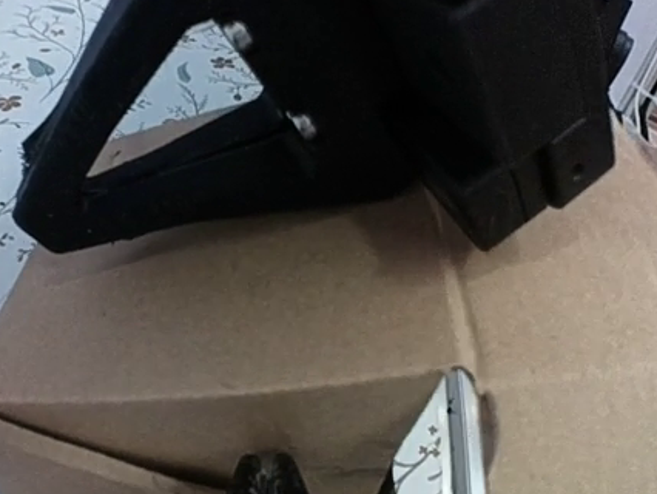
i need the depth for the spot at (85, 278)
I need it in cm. Somewhere near 10.9 centimeters.
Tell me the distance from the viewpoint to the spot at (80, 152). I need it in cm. Somewhere near 8.9 centimeters.
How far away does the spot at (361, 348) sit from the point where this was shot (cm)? Close to 8.2 centimeters.
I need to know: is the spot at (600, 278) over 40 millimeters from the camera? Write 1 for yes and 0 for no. 1
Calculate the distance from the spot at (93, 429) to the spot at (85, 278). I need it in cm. Somewhere around 3.6 centimeters.
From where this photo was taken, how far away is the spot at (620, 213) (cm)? 9.8 centimeters, roughly.
